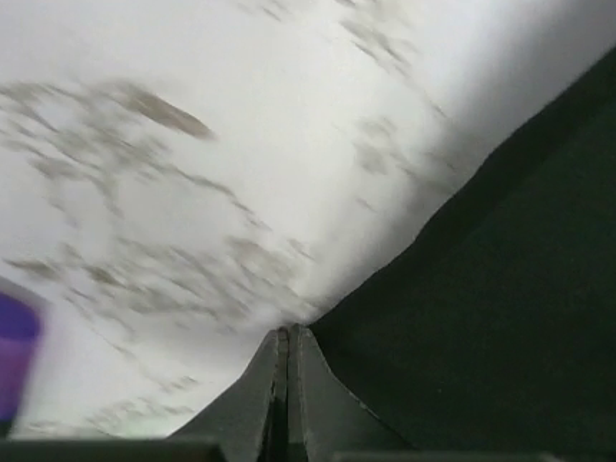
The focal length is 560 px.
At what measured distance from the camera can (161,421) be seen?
16.7 cm

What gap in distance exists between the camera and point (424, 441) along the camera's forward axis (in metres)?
0.17

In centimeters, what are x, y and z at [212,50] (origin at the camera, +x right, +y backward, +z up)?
(-2.0, -11.9, 3.7)

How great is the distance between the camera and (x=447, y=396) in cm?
15.9

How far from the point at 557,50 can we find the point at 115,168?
9.9cm

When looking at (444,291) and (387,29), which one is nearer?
(387,29)

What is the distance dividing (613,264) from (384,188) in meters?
0.06

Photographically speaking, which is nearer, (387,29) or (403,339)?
(387,29)

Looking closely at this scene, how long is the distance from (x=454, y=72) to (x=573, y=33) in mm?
23

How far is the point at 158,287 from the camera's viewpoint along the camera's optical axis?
0.477 ft

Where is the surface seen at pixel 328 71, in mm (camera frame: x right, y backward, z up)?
(4, -119, 33)

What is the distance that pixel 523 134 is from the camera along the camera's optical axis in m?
0.12

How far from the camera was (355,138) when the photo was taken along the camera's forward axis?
0.410 ft

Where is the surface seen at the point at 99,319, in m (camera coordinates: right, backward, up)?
(-0.057, -0.151, -0.024)

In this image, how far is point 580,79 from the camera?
4.59 inches

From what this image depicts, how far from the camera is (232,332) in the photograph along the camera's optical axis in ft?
0.49

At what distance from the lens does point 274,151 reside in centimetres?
12.7

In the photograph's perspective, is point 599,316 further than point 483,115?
Yes

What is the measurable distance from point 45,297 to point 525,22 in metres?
0.13

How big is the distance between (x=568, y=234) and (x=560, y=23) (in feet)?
0.16

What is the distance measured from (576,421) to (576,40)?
0.346 feet
